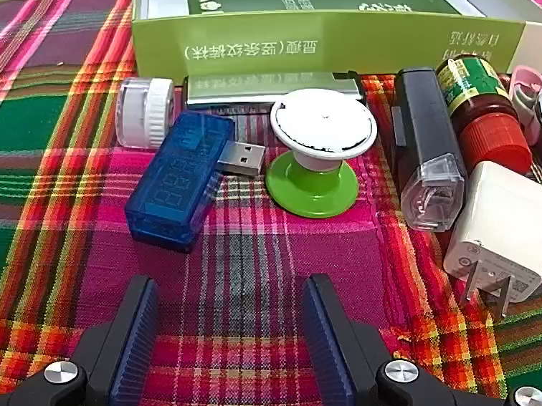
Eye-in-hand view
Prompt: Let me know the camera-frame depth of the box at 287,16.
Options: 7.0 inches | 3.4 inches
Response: 7.0 inches

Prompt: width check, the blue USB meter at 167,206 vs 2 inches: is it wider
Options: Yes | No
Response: No

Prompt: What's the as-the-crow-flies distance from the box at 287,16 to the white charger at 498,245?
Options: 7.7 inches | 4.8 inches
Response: 4.8 inches

